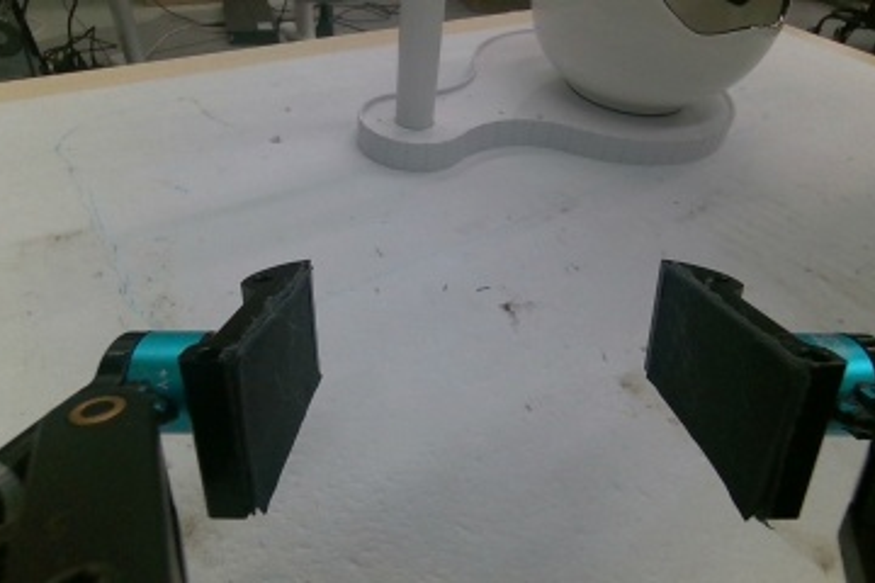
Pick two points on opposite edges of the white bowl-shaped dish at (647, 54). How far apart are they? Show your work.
True size ≈ 11.0 cm
Edges: (548, 57), (761, 57)
Apparent size = 761 - 548 = 213 px
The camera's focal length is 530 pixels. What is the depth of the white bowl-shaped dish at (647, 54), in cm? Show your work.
Distance from the camera = focal length · true size / apparent size = 530 · 11.0 / 213 = 27.4 cm
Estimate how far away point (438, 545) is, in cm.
14.0
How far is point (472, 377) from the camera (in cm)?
18.0
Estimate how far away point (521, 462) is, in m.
0.159
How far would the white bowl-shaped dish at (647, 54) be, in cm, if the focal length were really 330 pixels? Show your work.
Distance from the camera = focal length · true size / apparent size = 330 · 11.0 / 213 = 17.0 cm
